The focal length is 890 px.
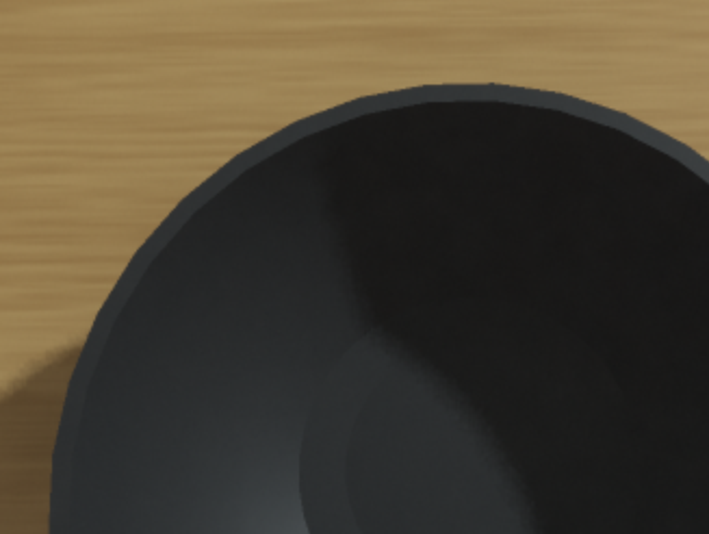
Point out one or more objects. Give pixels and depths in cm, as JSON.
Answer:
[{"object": "bowl", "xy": [467, 450], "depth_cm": 17.4}]

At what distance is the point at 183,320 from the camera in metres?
0.16

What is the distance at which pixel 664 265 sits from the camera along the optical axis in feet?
0.51

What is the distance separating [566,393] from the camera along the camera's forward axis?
17.3 cm

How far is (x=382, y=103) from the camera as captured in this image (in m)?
0.14

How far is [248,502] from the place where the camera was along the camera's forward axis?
0.17 m

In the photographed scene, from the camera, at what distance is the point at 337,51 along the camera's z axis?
19.6cm

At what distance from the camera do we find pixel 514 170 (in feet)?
0.52
